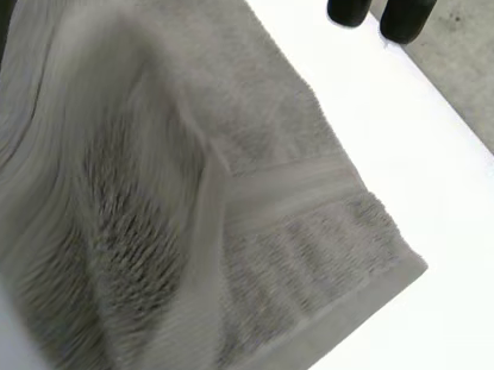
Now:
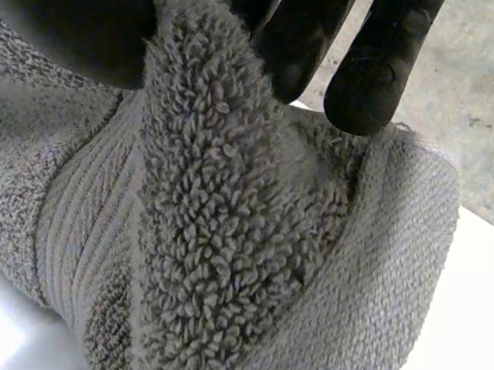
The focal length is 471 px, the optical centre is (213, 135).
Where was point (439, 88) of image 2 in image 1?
out of view
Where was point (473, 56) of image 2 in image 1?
out of view
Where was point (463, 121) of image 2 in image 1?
out of view
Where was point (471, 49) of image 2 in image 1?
out of view
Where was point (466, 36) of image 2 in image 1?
out of view
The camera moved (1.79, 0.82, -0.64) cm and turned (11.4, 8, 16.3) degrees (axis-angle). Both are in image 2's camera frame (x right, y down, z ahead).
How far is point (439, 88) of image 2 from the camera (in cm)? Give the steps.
Same point in image 1: out of view, so can't triangulate
Depth by eye: about 62.8 cm
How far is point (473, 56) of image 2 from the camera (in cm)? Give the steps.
Same point in image 1: out of view, so can't triangulate
Depth by eye: about 60.2 cm
